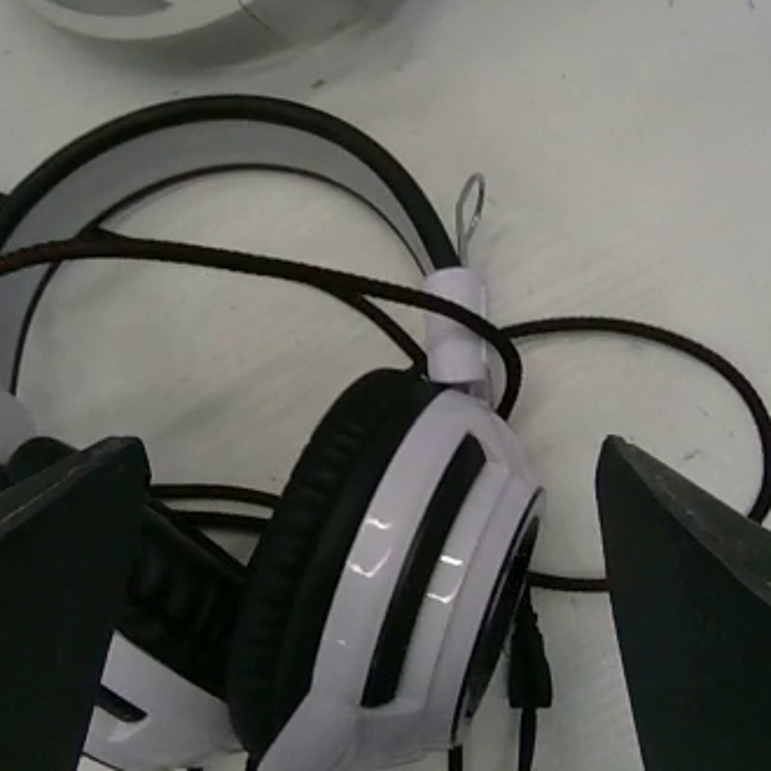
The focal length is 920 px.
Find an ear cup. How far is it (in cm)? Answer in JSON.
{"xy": [300, 559], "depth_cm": 19.3}
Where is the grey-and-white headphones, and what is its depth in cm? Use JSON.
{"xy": [337, 655], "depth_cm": 19.0}
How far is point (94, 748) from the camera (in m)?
0.210
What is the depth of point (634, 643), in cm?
12.8
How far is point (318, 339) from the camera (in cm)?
30.2
